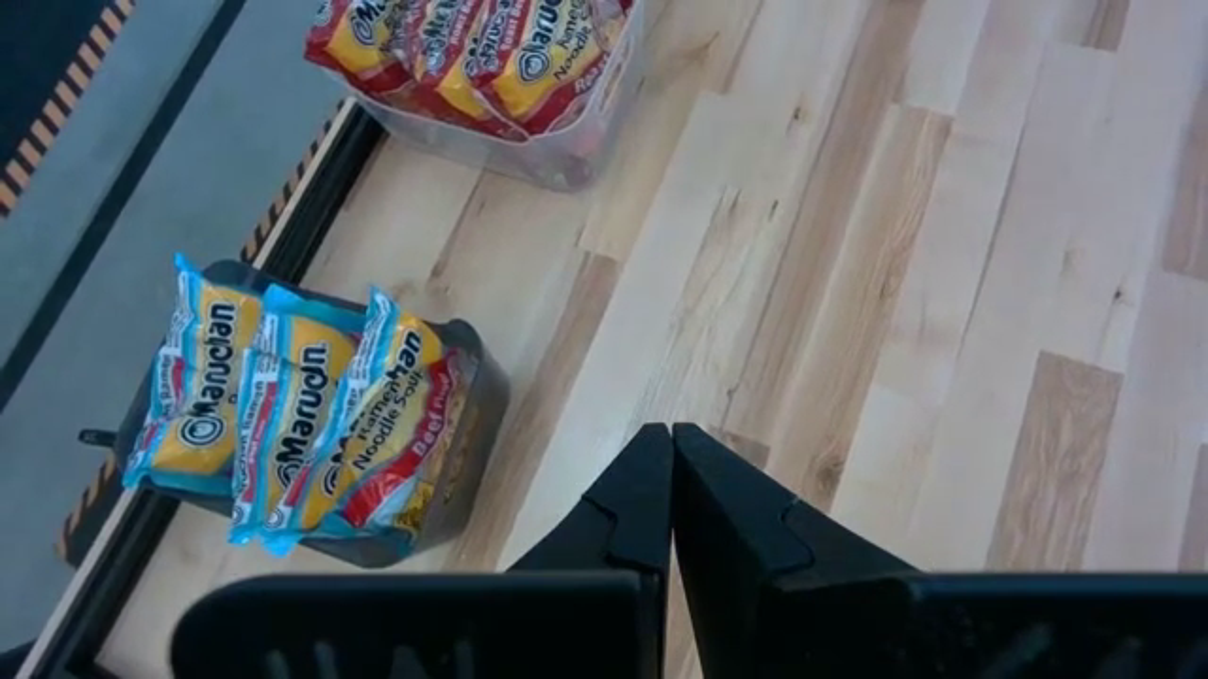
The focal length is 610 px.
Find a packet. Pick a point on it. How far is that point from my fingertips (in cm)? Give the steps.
Where the fingertips would meet: at (666, 451), depth ≈ 11.0 cm
Packet: at (182, 453), depth ≈ 33.1 cm
Forward = object depth - fingertip depth = 33.1 - 11.0 = 22.1 cm
Right of the fingertips ≈ -24.4 cm
Down from the fingertips ≈ 4.1 cm
Total distance = √(forward² + right² + down²) = √(22.1² + (-24.4)² + 4.1²) = 33.2 cm
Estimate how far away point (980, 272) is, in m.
0.39
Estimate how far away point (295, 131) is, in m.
1.54
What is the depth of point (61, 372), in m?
1.43
